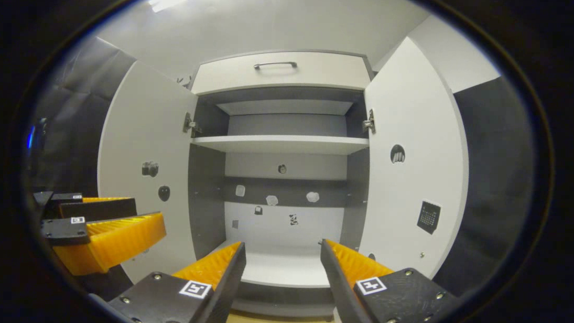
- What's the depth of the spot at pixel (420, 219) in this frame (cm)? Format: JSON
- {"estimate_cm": 16.3}
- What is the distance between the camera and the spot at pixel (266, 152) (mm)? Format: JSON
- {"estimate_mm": 683}
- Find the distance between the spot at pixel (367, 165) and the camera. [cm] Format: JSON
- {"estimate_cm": 42.8}
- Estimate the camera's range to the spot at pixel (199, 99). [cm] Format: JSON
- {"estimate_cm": 43.9}
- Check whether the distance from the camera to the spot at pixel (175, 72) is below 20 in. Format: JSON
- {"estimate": false}
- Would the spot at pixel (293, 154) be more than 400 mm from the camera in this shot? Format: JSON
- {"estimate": true}
